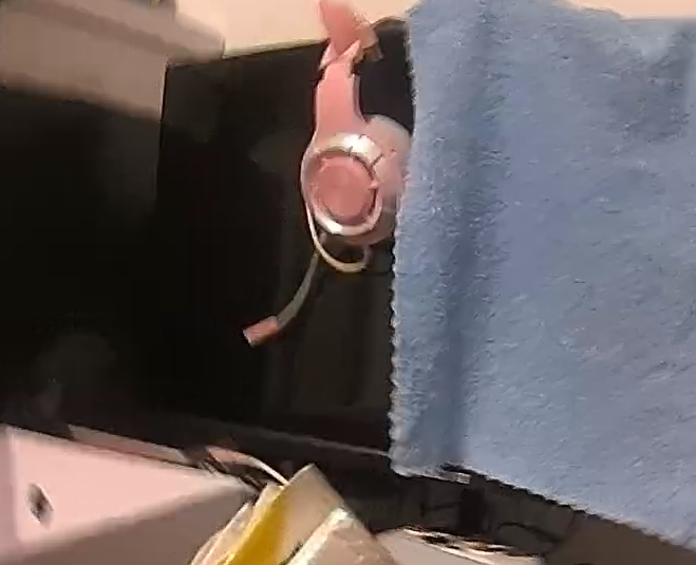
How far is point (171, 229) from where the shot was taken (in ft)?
2.357

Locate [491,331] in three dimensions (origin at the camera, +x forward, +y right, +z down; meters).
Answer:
(0.568, 0.105, 0.033)

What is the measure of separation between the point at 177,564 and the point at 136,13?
58.5cm

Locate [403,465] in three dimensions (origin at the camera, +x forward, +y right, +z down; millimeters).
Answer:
(531, 40, 124)

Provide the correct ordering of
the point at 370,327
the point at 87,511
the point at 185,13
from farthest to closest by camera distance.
the point at 185,13 → the point at 370,327 → the point at 87,511

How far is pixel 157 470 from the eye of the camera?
46.3 cm

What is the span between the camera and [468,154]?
559 millimetres

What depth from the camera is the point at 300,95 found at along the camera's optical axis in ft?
2.161

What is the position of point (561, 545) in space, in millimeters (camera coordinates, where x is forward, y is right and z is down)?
(646, 194, 220)

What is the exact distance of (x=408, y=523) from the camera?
66.0 centimetres

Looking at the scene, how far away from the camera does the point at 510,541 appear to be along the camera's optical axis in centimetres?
64.8

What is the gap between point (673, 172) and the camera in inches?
20.41

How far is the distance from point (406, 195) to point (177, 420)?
286 millimetres

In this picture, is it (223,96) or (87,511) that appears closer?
(87,511)

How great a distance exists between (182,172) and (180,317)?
0.137 meters

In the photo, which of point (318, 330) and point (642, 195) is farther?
point (318, 330)

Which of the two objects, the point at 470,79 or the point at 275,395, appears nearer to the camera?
the point at 470,79

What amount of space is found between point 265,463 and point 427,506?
148mm

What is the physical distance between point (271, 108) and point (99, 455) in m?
0.339

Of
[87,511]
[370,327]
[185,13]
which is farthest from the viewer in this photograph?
[185,13]

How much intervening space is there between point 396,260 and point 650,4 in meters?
0.383

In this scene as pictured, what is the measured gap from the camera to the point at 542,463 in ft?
1.800

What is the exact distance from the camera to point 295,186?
2.155ft
